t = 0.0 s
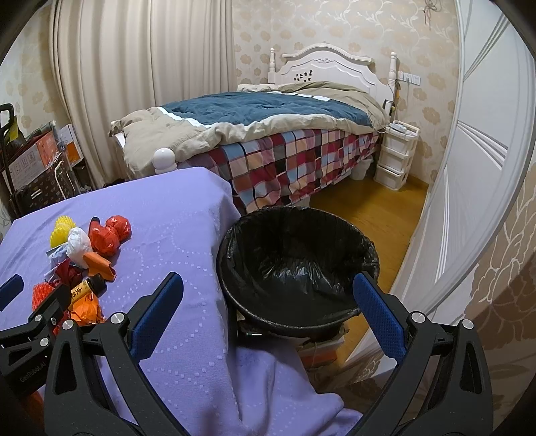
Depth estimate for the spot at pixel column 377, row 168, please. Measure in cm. 161cm
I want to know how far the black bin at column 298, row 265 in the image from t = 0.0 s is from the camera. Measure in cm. 46cm
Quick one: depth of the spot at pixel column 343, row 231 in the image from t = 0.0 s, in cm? 40cm
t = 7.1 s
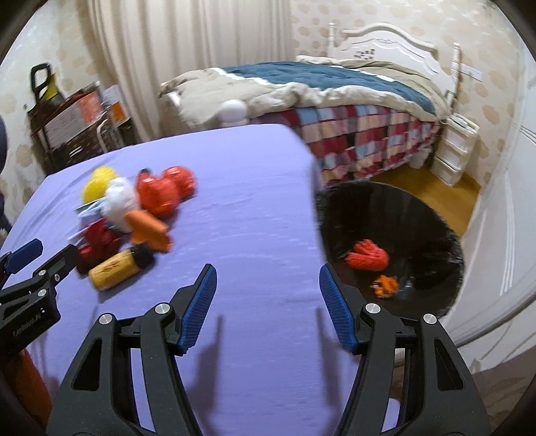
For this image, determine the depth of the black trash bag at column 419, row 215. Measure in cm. 31cm
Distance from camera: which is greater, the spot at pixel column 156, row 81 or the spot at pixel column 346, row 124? the spot at pixel column 156, row 81
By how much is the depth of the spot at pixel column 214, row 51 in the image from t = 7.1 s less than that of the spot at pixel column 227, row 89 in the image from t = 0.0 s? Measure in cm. 67cm
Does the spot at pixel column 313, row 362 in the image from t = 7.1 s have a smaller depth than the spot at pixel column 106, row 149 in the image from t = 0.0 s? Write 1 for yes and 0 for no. 1
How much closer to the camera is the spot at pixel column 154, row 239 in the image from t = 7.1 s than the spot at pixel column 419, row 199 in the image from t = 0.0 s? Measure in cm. 131cm
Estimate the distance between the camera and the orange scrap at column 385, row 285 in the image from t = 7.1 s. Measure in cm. 31cm
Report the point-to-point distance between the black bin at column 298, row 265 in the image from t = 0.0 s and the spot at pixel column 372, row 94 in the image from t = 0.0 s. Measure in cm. 189cm
